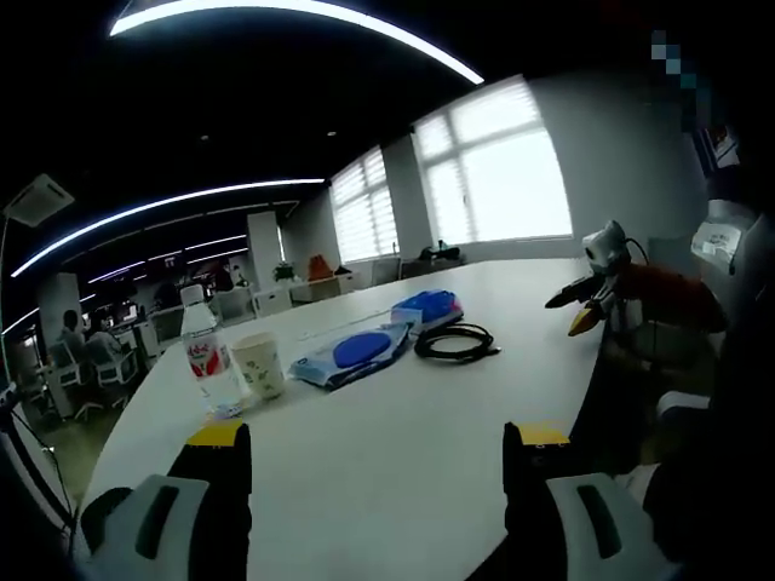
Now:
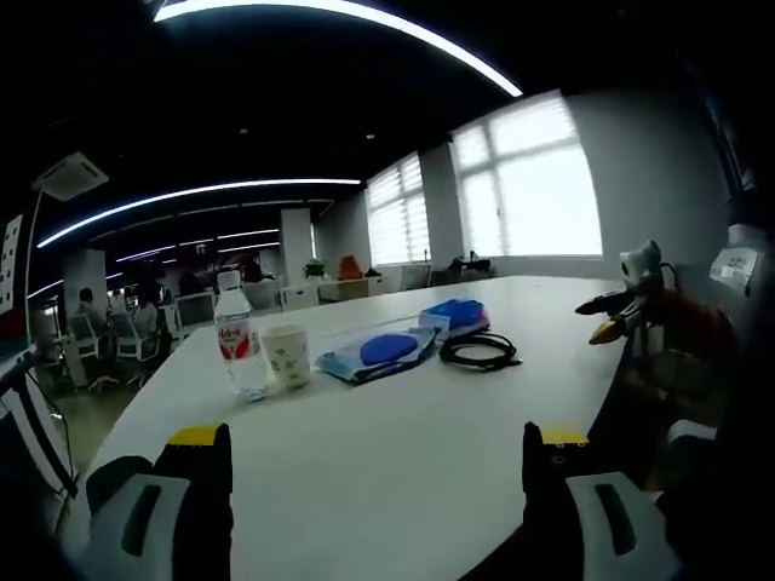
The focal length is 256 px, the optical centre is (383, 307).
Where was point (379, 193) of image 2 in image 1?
[343, 189]
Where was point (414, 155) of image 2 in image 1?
[377, 149]
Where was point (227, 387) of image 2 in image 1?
[203, 405]
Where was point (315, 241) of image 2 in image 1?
[283, 243]
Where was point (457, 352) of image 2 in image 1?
[432, 346]
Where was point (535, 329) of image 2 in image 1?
[510, 314]
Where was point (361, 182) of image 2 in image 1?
[325, 180]
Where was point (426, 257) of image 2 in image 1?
[395, 250]
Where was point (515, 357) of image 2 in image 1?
[492, 346]
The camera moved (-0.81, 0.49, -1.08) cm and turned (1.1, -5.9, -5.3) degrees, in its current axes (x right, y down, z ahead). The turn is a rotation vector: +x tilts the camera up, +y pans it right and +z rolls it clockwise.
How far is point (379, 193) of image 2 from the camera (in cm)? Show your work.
Match in image 1: (343, 189)
Lens distortion: too large to triangulate
Depth by eye ≈ 470.5 cm
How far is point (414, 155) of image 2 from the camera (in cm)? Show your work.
Match in image 1: (377, 149)
Lens distortion: too large to triangulate
Depth by eye ≈ 368.3 cm
